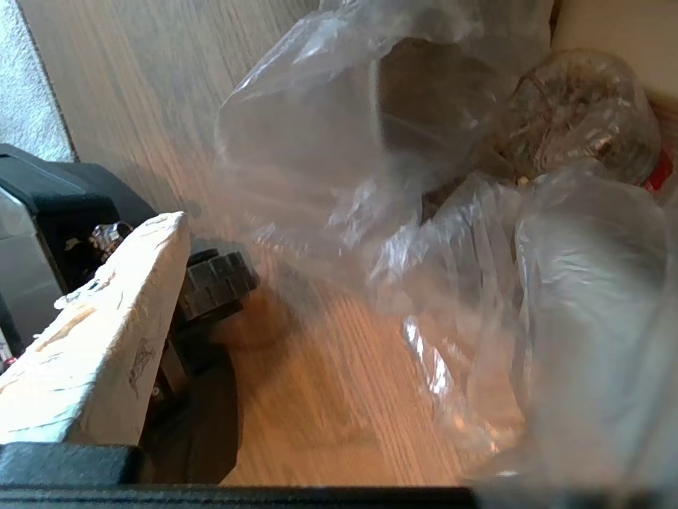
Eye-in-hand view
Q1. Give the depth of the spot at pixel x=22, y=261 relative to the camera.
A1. Approximately 0.37 meters.

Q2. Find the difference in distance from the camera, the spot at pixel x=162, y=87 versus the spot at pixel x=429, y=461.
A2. Approximately 0.08 meters.

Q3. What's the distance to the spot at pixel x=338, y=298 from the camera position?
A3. Approximately 0.54 meters.

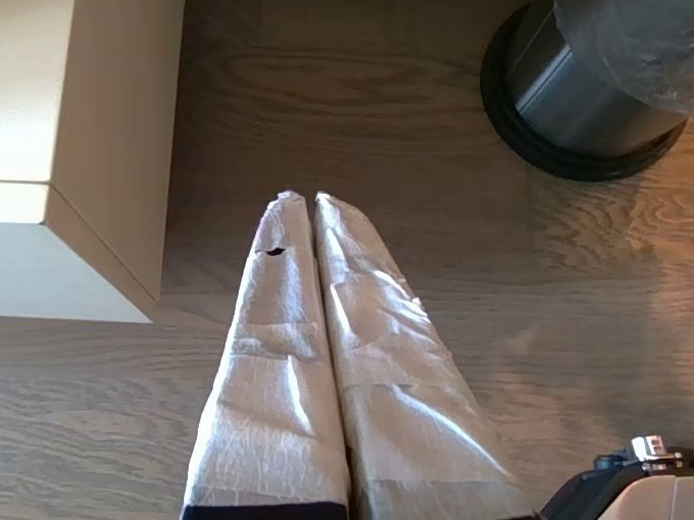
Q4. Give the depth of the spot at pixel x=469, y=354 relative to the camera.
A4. Approximately 0.71 meters.

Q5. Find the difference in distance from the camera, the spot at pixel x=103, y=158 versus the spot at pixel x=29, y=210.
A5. Approximately 0.09 meters.

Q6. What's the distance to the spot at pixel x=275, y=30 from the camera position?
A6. Approximately 0.79 meters.

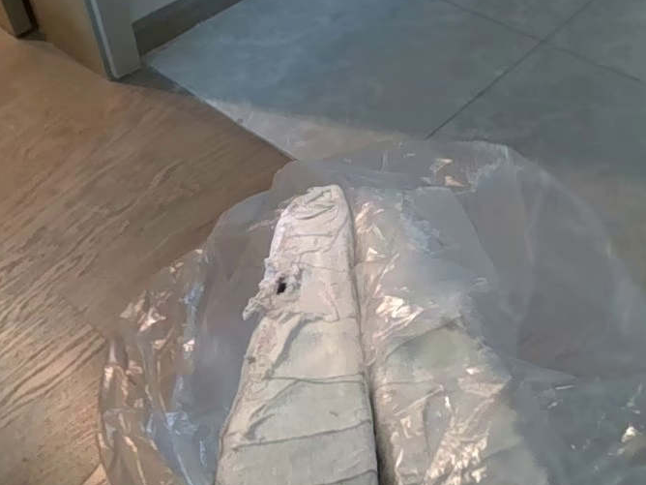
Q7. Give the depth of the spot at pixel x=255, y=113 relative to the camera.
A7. Approximately 1.19 meters.

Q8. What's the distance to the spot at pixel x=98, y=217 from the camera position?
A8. Approximately 1.02 meters.

